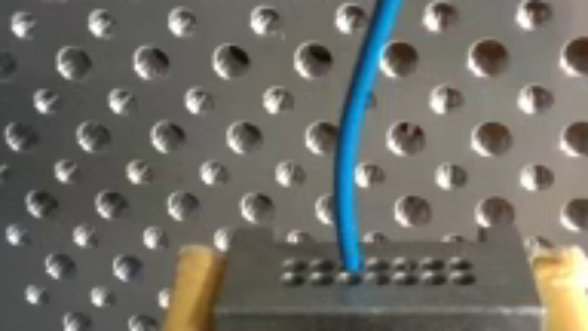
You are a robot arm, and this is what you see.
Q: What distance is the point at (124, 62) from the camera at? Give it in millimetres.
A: approx. 219 millimetres
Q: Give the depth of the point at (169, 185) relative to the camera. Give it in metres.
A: approx. 0.236 metres
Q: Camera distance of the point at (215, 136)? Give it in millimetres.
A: approx. 225 millimetres
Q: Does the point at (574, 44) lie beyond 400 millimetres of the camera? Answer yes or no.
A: no
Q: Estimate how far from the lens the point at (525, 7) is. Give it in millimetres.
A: approx. 193 millimetres
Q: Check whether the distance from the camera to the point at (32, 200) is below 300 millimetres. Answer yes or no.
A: yes
